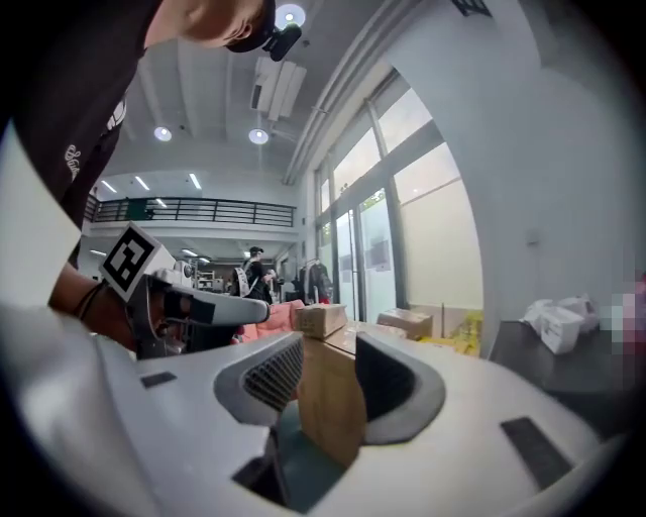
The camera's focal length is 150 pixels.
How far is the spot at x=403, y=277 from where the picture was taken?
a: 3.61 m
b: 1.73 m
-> b
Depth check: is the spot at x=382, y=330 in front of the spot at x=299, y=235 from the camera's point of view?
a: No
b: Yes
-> b
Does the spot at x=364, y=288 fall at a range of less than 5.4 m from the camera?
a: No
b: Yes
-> b
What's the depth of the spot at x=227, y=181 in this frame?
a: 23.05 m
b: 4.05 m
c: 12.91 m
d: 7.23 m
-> b
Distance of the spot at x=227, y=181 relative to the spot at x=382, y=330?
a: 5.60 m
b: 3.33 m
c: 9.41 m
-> a
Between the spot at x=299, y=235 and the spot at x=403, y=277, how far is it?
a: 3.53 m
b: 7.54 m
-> a
